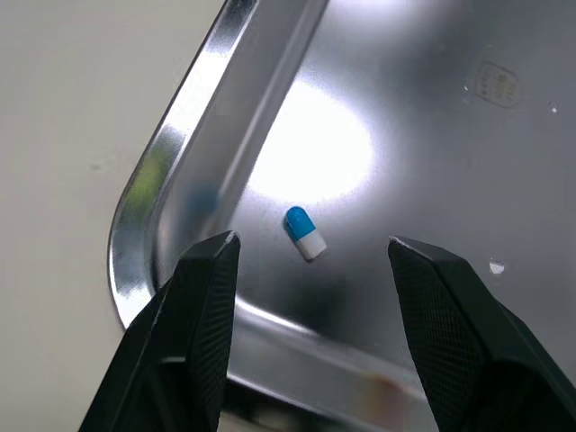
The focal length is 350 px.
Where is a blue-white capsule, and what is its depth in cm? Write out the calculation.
Location: (301, 229)
Opposite edges: (288, 209), (317, 255)
Span in the image = √((317 − 288)² + (255 − 209)²) = 54 px
Physical span ≈ 1.9 cm
Depth = focal length × physical span ÷ span in the image = 350 × 1.9 ÷ 54 = 12.3 cm
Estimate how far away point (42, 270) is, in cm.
11.1
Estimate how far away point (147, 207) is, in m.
0.099
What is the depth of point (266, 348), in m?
0.108
